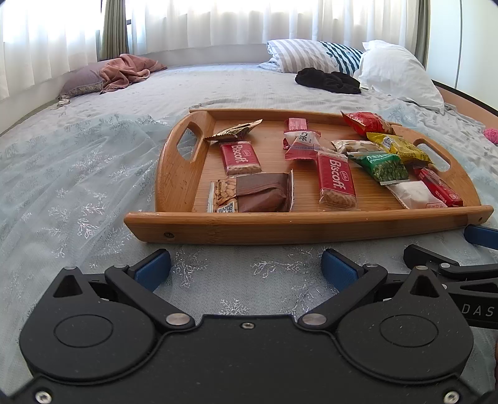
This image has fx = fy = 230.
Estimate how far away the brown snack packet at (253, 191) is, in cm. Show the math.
Physical span ~ 6.8 cm
Opposite edges: (209, 192), (293, 191)
Span in the image = sqrt((293 - 209)**2 + (192 - 191)**2) = 84 px
Depth = focal length * physical span / span in the image = 230 * 6.8 / 84 = 18.6 cm
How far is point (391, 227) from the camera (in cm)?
15.2
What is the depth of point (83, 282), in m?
0.069
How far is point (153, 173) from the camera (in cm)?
21.7
